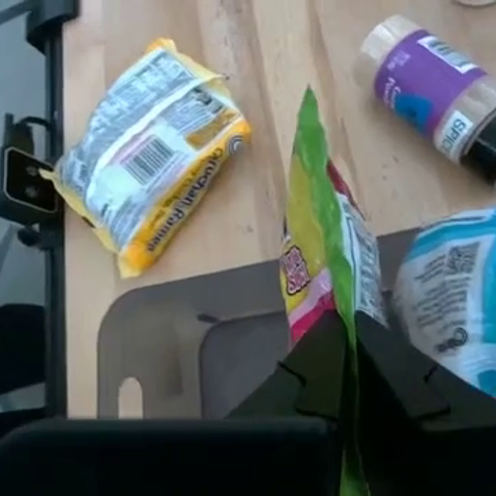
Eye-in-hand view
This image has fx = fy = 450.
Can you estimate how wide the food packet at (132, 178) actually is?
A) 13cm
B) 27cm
A) 13cm
